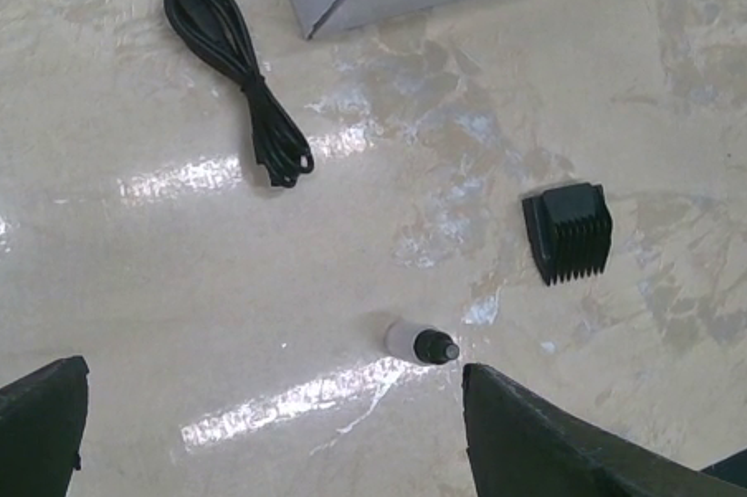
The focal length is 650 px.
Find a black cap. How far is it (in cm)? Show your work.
Location: (435, 349)
Endpoints: (414, 341), (458, 355)
Span in pixels = √((458 − 414)² + (355 − 341)²) = 46 px
True span ≈ 2.2 cm
Distance = focal length × true span / span in pixels = 650 × 2.2 / 46 = 31.1 cm
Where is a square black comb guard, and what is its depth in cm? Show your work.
Location: (567, 218)
Endpoints: (560, 187), (581, 277)
Span in pixels = √((581 − 560)² + (277 − 187)²) = 92 px
True span ≈ 5.4 cm
Distance = focal length × true span / span in pixels = 650 × 5.4 / 92 = 38.2 cm
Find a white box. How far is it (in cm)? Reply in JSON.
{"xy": [328, 4], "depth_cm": 28.8}
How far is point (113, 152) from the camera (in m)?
0.302
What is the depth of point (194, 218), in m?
0.312
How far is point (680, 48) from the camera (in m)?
0.397
